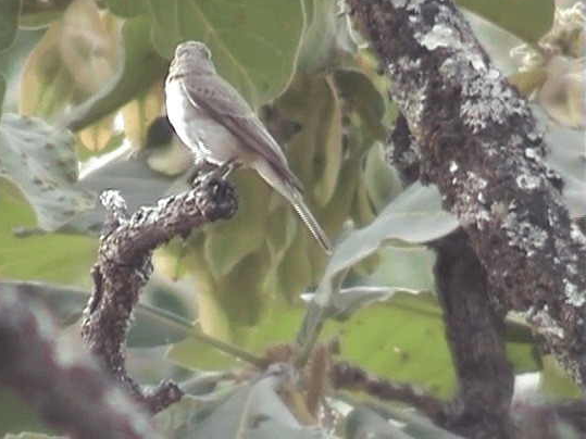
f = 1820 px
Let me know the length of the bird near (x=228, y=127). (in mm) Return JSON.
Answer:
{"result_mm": 138}
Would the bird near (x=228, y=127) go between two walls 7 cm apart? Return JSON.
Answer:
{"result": true}
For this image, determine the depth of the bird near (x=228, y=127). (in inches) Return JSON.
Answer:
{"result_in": 40.6}
